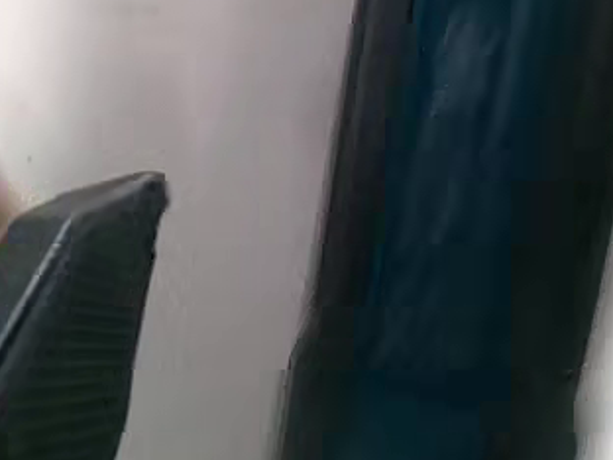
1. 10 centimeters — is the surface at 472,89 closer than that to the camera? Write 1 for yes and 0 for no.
1
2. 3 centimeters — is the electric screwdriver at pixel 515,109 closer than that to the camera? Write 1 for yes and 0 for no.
0
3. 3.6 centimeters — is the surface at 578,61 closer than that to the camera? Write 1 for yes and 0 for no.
0
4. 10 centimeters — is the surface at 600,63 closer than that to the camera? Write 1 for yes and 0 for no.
1
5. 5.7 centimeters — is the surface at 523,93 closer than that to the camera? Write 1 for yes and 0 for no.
0
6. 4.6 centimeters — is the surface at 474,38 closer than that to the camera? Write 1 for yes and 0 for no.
0
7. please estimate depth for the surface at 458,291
The depth of the surface at 458,291 is 8.6 centimeters.
